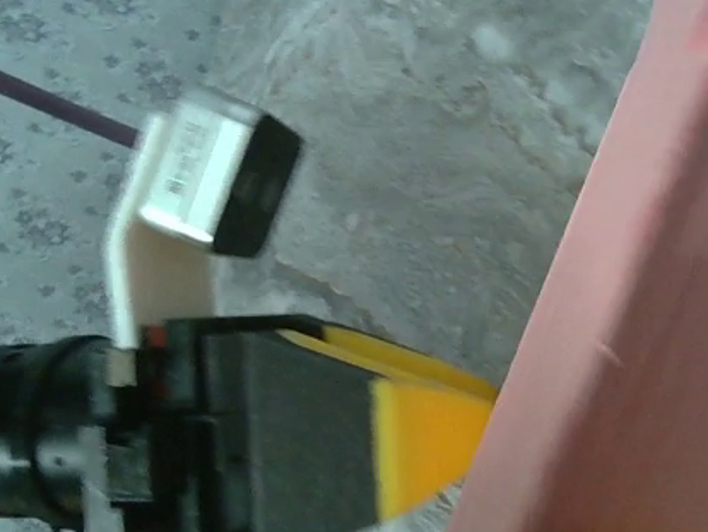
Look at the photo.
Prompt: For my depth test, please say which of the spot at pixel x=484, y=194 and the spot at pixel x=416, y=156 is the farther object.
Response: spot at pixel x=416, y=156

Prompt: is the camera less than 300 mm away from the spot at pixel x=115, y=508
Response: Yep

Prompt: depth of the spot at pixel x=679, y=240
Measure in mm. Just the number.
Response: 83

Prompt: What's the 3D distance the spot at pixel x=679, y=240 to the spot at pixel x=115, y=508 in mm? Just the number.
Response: 139

